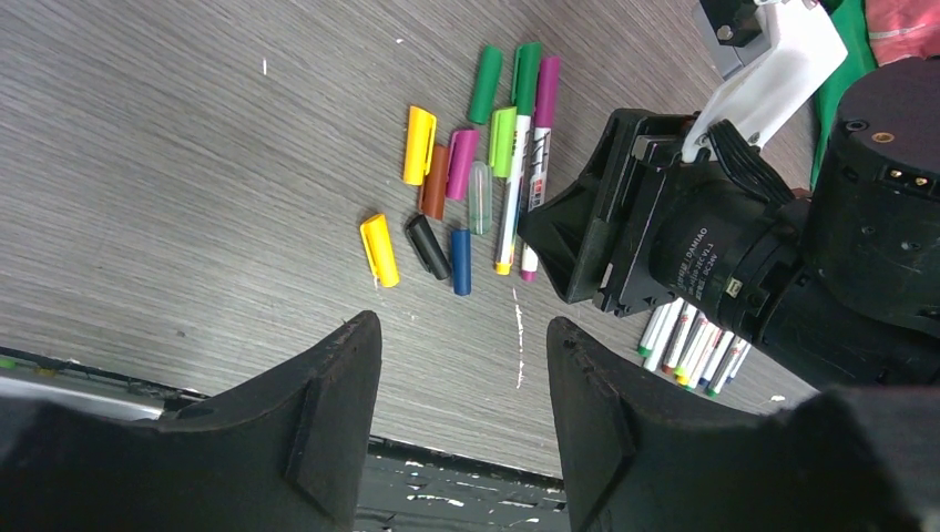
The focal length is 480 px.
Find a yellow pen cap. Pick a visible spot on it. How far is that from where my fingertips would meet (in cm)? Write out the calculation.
Where the fingertips would meet: at (461, 326), depth: about 14.9 cm
Yellow pen cap: at (374, 229), depth: about 26.3 cm
Forward = object depth - fingertip depth = 26.3 - 14.9 = 11.4 cm
Right of the fingertips: about -5.0 cm
Down from the fingertips: about -3.9 cm
Straight-line distance = sqrt(forward^2 + right^2 + down^2) = sqrt(11.4^2 + (-5.0)^2 + (-3.9)^2) = 13.0 cm
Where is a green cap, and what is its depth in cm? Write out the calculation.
Location: (530, 50)
Opposite edges: (521, 114), (529, 43)
Apparent size = sqrt((529 - 521)^2 + (114 - 43)^2) = 71 px
True size: about 4.0 cm
Distance = focal length * true size / apparent size = 480 * 4.0 / 71 = 27.0 cm
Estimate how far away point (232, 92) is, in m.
0.22
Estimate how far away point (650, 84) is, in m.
0.33
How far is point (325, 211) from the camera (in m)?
0.26
